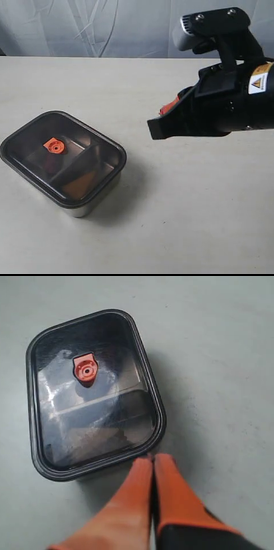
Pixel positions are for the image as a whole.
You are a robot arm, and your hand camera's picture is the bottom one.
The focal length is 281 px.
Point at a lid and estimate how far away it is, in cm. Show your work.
Pixel: (96, 407)
Endpoints: (29, 414), (153, 372)
Span in pixels = √((153 - 29)² + (414 - 372)²) = 131 px
True span ≈ 15.0 cm
Distance from the camera = focal length · true span / span in pixels = 281 · 15.0 / 131 = 32.2 cm
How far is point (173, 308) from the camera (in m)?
0.47
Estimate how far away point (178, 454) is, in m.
0.35
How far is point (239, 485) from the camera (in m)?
0.33
